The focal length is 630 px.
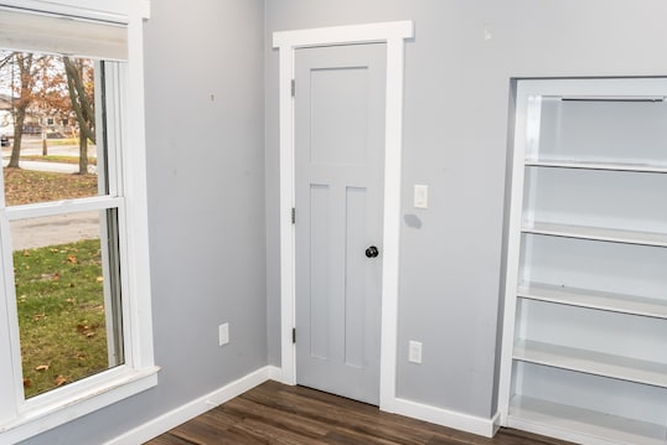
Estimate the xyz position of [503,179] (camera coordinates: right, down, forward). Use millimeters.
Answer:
(834, -212, 3068)

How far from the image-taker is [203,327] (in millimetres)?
3514

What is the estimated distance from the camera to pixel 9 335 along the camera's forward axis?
8.40ft

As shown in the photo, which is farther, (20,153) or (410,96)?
(410,96)

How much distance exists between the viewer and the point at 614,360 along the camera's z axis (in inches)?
126

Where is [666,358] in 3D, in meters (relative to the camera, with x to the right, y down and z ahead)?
(1.68, 0.69, 3.13)

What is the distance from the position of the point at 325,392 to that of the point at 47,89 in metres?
2.23

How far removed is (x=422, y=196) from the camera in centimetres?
330

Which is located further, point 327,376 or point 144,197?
point 327,376

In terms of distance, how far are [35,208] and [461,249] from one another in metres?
1.98

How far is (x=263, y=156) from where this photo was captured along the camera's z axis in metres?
3.79

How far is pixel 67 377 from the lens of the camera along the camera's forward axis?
293 cm

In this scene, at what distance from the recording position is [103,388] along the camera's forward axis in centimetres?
296

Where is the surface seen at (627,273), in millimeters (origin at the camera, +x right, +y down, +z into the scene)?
(1499, 259, 3161)

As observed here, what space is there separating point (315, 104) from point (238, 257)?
983 mm

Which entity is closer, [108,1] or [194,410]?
[108,1]

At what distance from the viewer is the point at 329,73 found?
3.51m

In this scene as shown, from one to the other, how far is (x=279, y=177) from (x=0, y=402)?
1855mm

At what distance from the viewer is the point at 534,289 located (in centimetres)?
332

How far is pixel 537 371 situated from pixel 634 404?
0.51 m

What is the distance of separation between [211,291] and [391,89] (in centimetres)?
147
